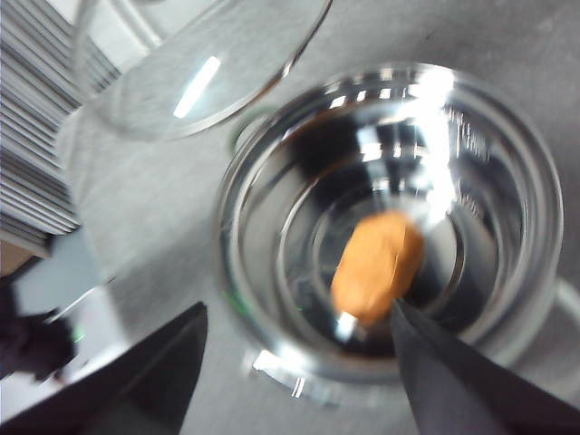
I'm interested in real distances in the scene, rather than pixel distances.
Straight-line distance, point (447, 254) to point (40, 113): 1355 mm.
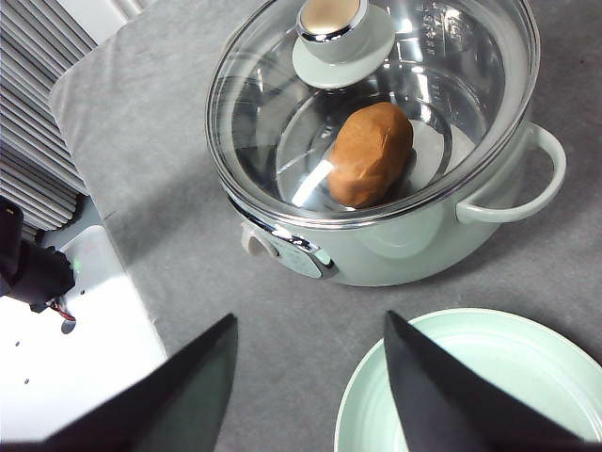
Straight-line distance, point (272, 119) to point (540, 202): 253 mm.
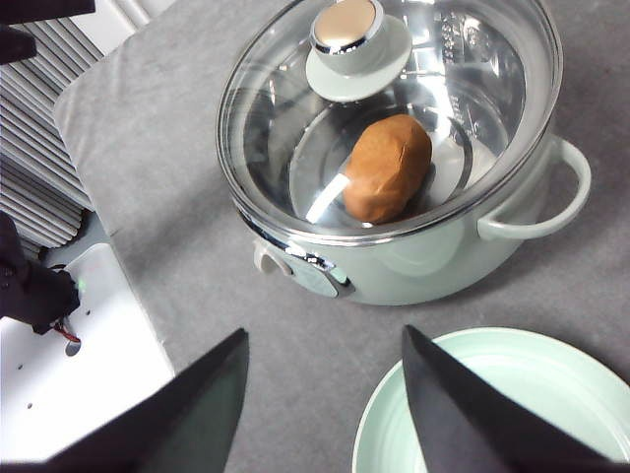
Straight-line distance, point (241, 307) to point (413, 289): 185 mm.
